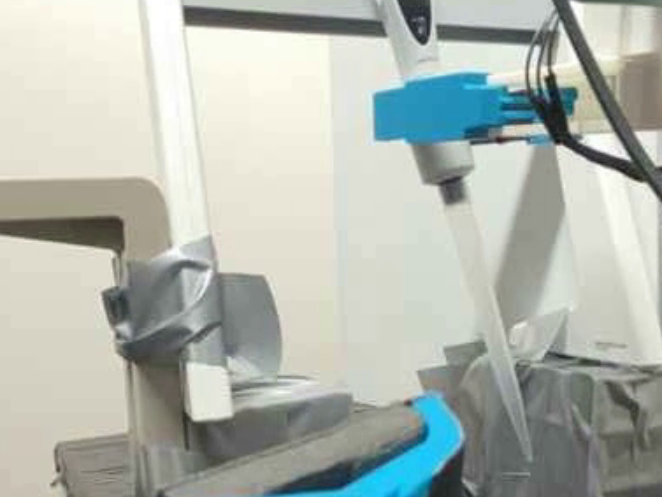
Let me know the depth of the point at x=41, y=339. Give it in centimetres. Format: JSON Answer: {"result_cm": 102.3}
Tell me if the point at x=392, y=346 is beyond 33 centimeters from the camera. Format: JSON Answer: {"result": true}
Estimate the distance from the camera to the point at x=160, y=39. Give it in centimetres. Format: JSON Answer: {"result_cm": 42.5}
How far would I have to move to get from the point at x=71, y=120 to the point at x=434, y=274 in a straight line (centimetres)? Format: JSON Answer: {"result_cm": 55.1}
